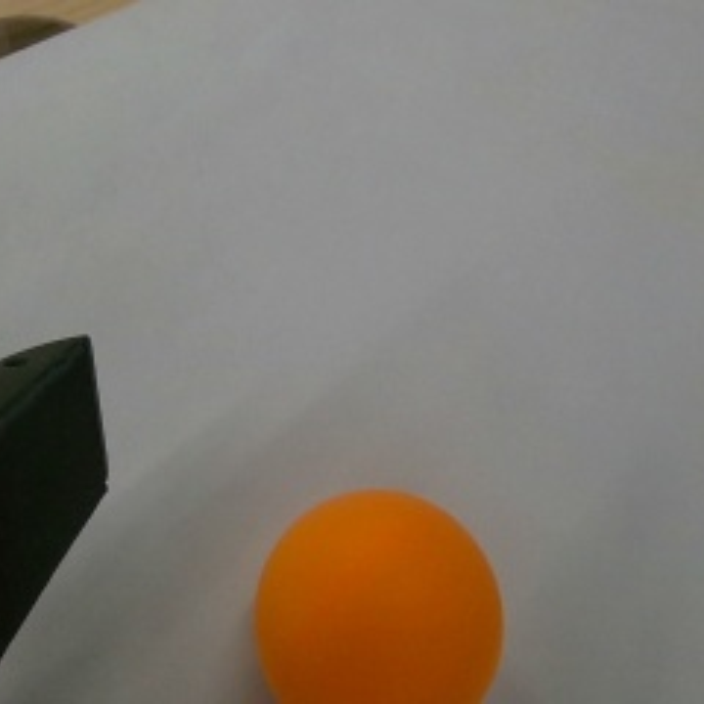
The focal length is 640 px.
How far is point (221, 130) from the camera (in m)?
0.178
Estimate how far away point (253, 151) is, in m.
0.176
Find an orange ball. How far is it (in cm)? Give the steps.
Position in the image: (376, 608)
Edge pixels: (259, 596), (497, 596)
Span in the image = 497 - 259 = 238 px
True span ≈ 3.7 cm
Distance = focal length × true span / span in the image = 640 × 3.7 / 238 = 9.9 cm
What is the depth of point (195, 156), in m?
0.171
